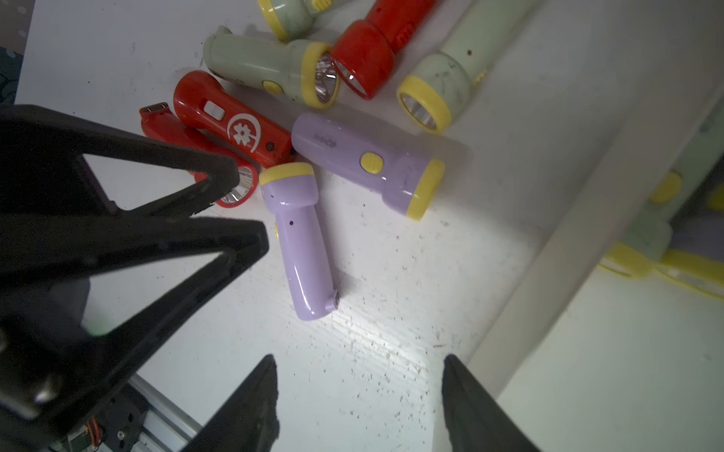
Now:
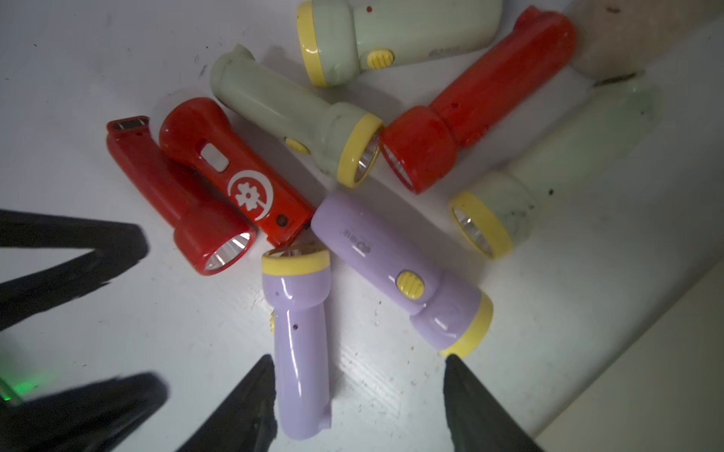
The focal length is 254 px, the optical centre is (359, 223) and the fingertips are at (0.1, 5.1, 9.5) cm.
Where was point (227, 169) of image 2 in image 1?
[224, 117]
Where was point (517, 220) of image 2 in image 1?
[442, 80]
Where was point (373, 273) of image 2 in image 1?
[343, 166]
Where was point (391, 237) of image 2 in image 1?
[353, 132]
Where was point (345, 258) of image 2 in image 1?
[322, 164]
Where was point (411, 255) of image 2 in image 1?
[370, 142]
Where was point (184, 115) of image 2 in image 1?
[186, 85]
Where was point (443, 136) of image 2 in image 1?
[377, 40]
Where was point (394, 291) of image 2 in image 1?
[361, 174]
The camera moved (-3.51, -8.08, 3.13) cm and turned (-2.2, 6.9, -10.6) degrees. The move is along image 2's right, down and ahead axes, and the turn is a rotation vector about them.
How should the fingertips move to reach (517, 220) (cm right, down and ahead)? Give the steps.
Same point in image 1: (442, 80)
Lens distortion: small, but non-square pixels can throw off triangulation
Depth ≈ 13.5 cm
Right of the camera = (x - centre x) × depth / focal length = (517 - 359) × 13.5 / 254 = 8.4 cm
Down from the camera = (y - centre y) × depth / focal length = (220 - 223) × 13.5 / 254 = -0.2 cm
Offset = (right, down, depth) - fingertips = (8.4, -0.2, 13.5) - (0.1, 5.1, 9.5) = (8.3, -5.3, 4.0) cm
Between the fingers? no
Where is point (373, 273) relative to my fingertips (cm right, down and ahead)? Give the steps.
Same point in image 1: (343, 166)
Lens distortion: small
Corrected for the turn = (343, 166) rotated by (2.2, -6.9, 10.6) degrees = (324, 150)
Shift in y = 150 - 273 = -123 px
Pixels from centre = 150 - 223 = -73 px
Depth = (focal length × move down - pixels from centre × move ahead) / shift = (254 × (-8.08) - (-73) × 3.13) / (-123) = (-2052.32 - (-228.49)) / (-123) = -1823.83 / (-123) = 14.8 cm
Right of the camera ≈ 0.8 cm
Down from the camera ≈ 2.7 cm
Offset = (right, down, depth) - fingertips = (0.8, 2.7, 14.8) - (0.1, 5.1, 9.5) = (0.7, -2.4, 5.3) cm
Between the fingers? no
